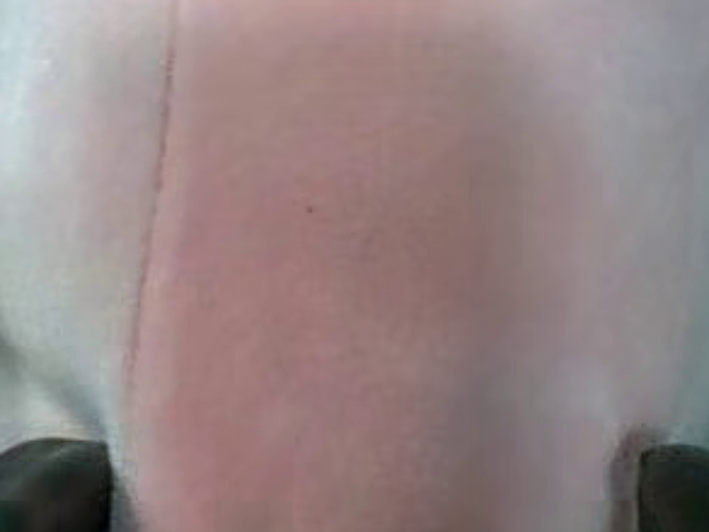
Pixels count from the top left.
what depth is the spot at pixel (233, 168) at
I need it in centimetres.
roughly 8.7cm
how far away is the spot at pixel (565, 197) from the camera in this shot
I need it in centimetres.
roughly 9.5cm
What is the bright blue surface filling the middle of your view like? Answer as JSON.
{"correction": "The surface in the middle is not bright blue; it is pinkish."}
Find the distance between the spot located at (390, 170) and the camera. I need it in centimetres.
roughly 8.8cm
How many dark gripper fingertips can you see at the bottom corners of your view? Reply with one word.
Two
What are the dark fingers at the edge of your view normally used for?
They are normally used for gripping and holding objects.
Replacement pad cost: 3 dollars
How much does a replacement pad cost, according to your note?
A replacement pad costs 3 dollars.
